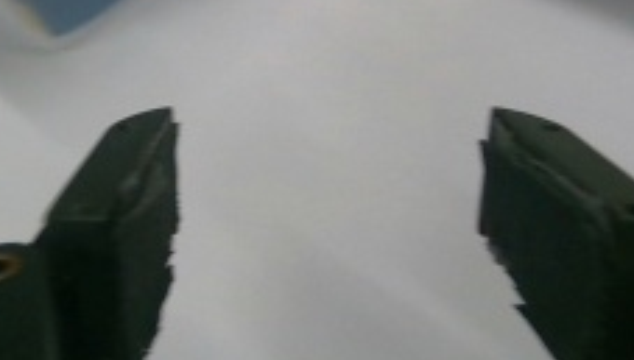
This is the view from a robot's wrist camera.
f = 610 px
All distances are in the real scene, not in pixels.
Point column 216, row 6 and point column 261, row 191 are 7.8 cm apart.
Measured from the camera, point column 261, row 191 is 18.5 cm away.
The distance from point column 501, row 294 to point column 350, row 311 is 3.9 cm.
